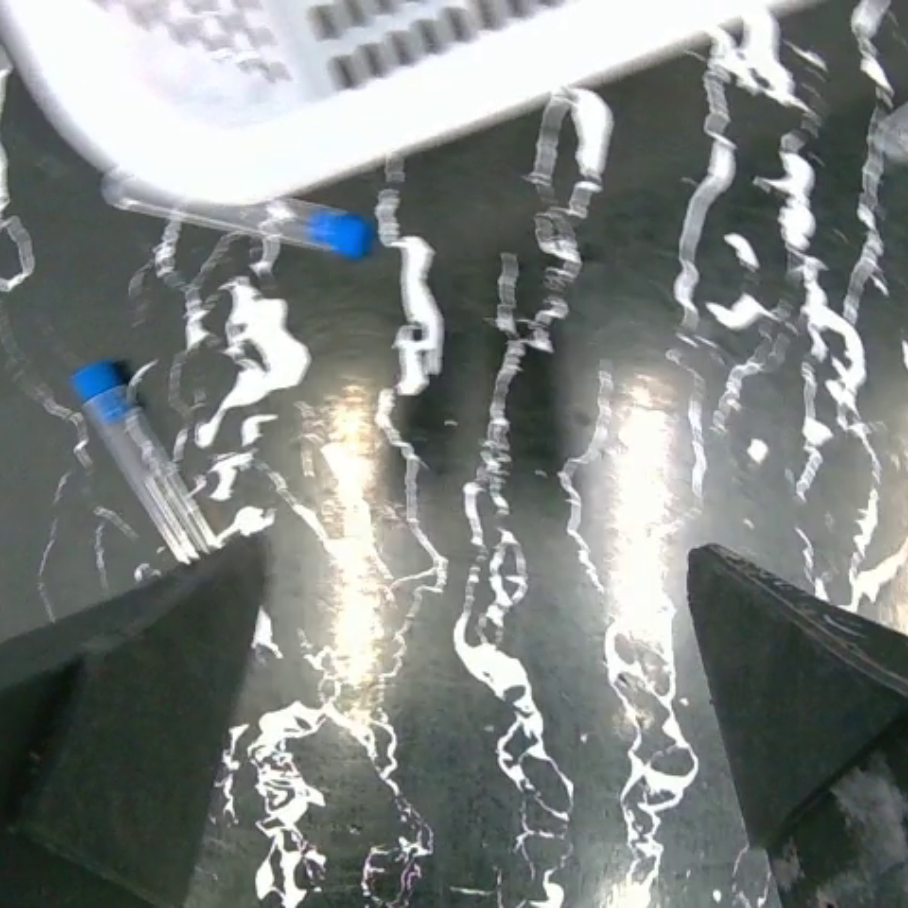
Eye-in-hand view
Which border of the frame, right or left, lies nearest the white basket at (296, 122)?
left

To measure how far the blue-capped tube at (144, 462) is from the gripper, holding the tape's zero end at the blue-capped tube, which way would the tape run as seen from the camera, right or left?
right

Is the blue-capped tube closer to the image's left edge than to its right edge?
yes

